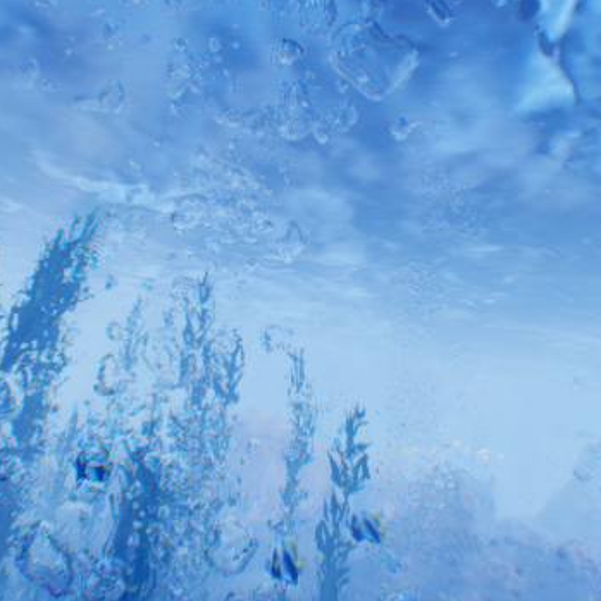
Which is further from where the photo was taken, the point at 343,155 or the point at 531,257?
the point at 531,257

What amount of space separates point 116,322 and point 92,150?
1937 inches

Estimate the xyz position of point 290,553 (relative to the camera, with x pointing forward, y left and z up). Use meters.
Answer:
(6.86, 0.12, -2.94)

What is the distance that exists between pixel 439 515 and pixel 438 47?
591 inches

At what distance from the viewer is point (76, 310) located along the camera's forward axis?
191 feet

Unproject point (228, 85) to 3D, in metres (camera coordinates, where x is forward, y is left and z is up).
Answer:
(12.37, 1.67, 5.06)

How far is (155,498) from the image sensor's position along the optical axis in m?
8.76

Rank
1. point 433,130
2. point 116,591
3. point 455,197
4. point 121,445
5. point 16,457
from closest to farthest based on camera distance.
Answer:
point 116,591, point 16,457, point 433,130, point 455,197, point 121,445

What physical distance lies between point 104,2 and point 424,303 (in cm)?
2474

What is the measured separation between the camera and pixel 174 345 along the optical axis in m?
80.7

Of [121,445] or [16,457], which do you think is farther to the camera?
[121,445]

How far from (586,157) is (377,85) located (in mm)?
5768

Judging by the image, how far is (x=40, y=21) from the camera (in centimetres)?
1098

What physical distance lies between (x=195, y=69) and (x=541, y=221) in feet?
39.0

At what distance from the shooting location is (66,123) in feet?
50.8

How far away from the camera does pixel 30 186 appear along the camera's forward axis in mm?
21433

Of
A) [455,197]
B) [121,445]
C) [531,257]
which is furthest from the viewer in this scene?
[121,445]

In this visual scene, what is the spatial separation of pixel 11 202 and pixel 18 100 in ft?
34.7

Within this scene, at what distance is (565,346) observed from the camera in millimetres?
38132

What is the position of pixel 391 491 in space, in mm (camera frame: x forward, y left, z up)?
(25663, -4094, -8343)

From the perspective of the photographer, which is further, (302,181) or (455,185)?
(302,181)

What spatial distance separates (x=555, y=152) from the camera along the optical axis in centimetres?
1328

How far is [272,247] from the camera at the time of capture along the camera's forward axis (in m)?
24.8
